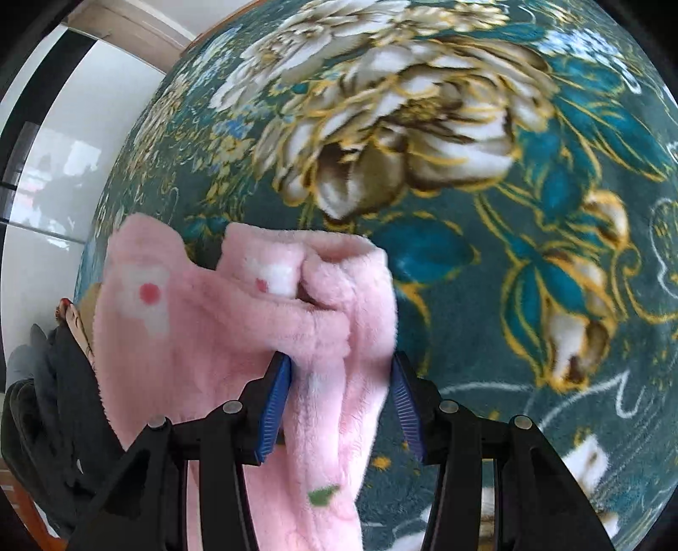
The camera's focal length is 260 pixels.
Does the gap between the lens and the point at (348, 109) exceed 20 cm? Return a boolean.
false
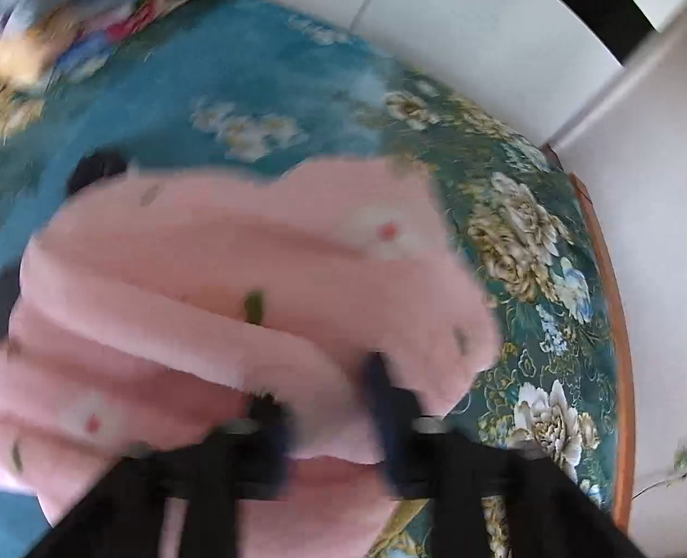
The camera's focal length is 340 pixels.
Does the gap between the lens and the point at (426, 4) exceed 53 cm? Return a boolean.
true
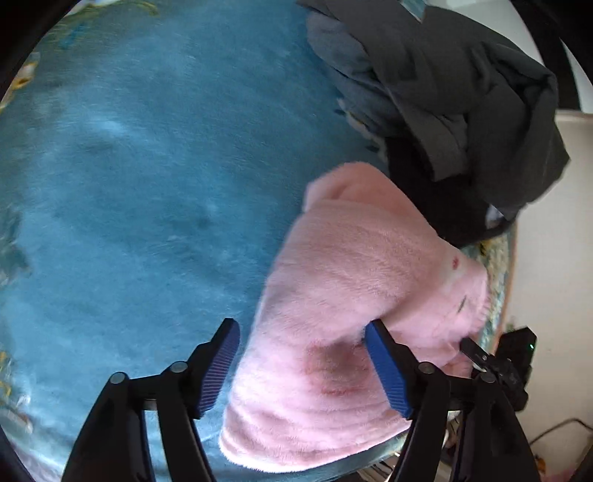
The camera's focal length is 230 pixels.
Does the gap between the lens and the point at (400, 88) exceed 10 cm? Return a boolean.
true
